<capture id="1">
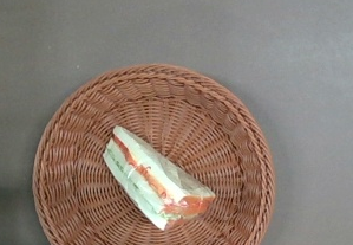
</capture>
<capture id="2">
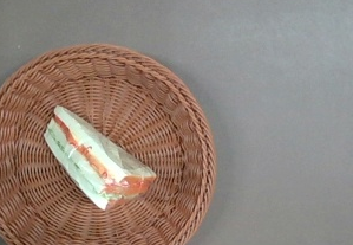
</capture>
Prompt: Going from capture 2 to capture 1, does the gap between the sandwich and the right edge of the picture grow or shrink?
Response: shrink

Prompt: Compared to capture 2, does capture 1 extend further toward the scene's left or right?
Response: left

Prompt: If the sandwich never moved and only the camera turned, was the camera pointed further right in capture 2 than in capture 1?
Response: yes

